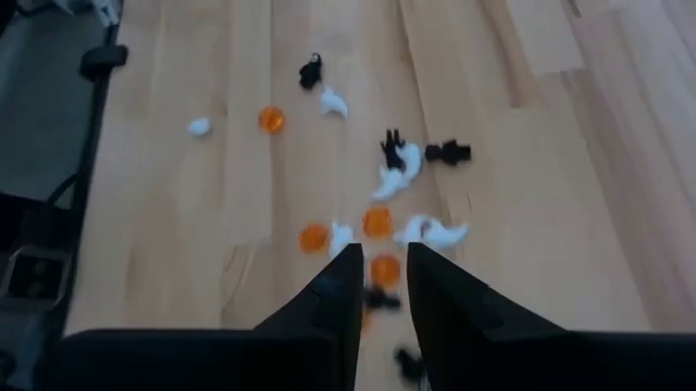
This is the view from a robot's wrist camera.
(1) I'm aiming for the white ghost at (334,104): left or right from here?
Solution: Left.
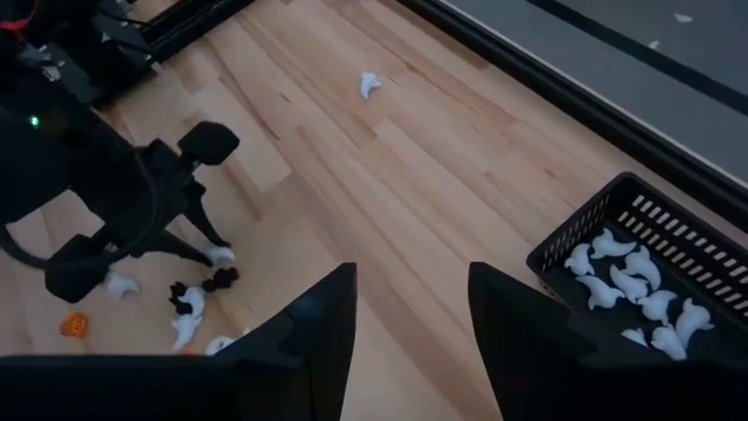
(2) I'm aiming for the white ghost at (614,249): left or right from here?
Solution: Right.
